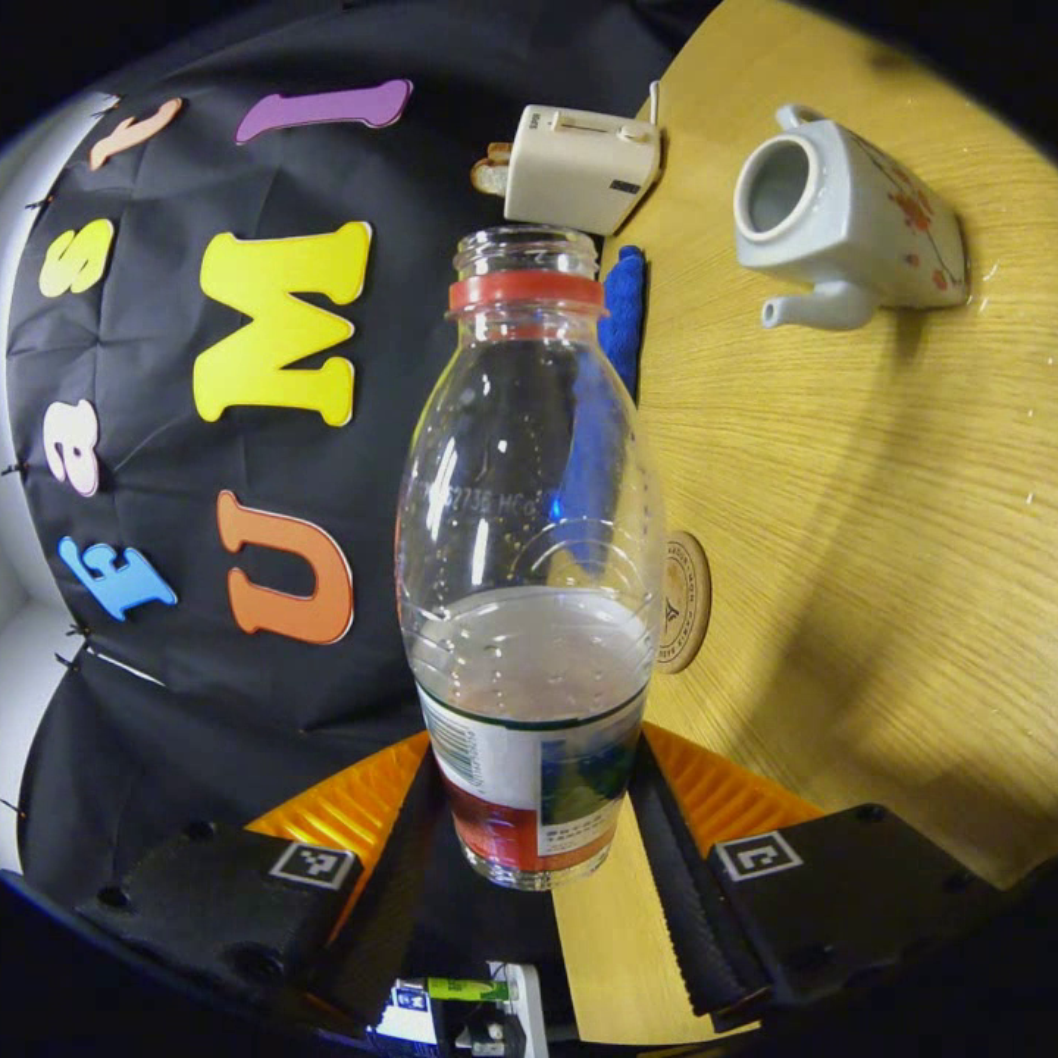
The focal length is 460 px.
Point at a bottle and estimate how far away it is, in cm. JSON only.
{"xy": [532, 523], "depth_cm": 8.5}
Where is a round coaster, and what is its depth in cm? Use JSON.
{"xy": [689, 604], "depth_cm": 31.1}
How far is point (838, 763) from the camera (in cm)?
14.9
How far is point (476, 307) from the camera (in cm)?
8.6
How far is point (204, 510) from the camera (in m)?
0.657
